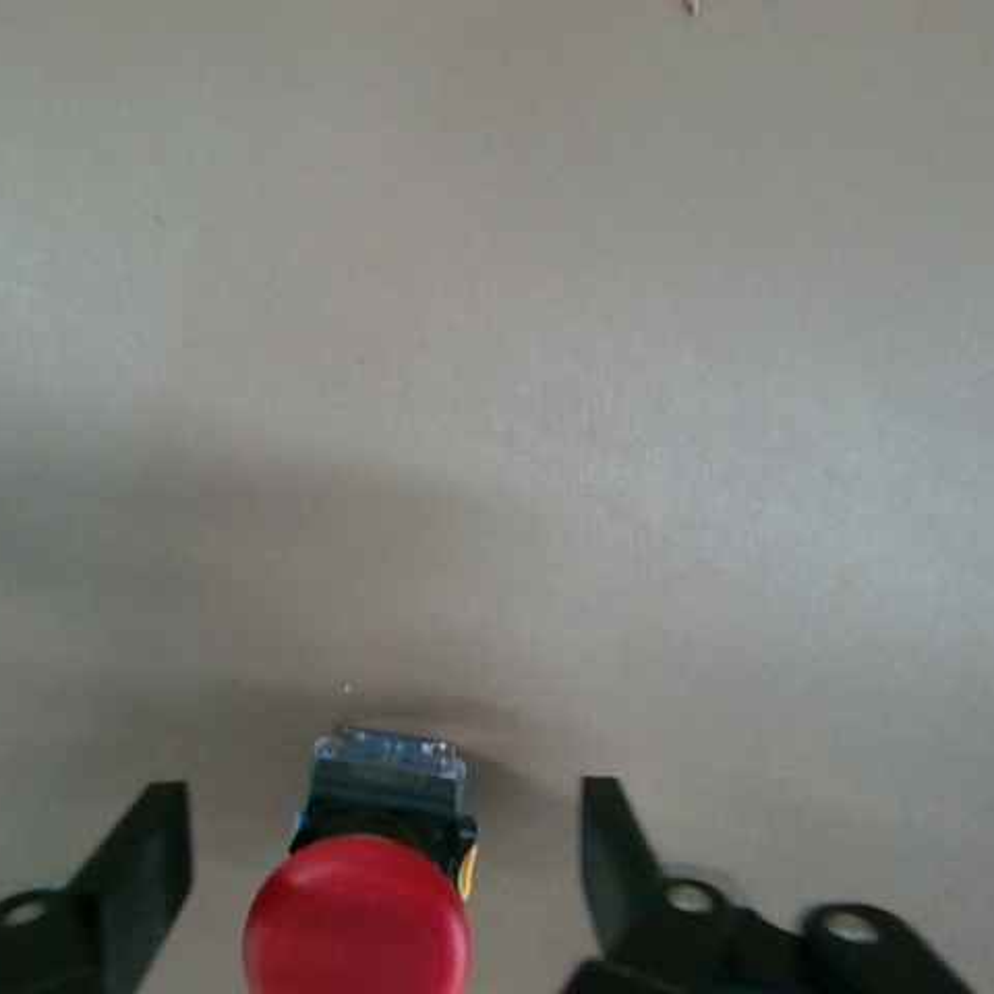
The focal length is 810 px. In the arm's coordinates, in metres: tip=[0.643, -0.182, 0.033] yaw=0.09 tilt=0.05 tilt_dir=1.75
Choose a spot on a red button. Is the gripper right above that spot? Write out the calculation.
Red button: pixel (357, 941)
Where the gripper would land: (386, 809)
Error right in the picture: about -0.004 m
Error up in the picture: about -0.009 m
Picture right, in the arm's axes = (cos(yaw), sin(yaw)) = (cos(0.09), sin(0.09)) = (0.996, 0.090)
Picture up, in the arm's axes = (-sin(yaw), cos(yaw)) = (-0.090, 0.996)
Move = error right * picture right + error up * picture up = -0.004 * (0.996, 0.090) + (-0.009) * (-0.090, 0.996) = (-0.003, -0.009) m
Target = tip + move = (0.643, -0.182) + (-0.003, -0.009) = (0.640, -0.191) m
Length of the move = sqrt((-0.003)^2 + (-0.009)^2) = 0.009 m
Lined up (within 0.02 m)? 0.009 < 0.02, so yes
